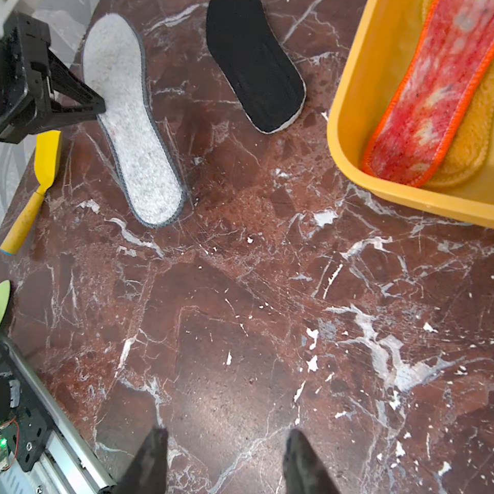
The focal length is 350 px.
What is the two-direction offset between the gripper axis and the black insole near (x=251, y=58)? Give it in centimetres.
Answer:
right: 3.2 cm, up: 8.9 cm
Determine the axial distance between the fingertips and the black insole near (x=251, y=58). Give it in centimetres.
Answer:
38.2 cm
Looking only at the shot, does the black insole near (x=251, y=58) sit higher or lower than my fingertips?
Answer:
higher
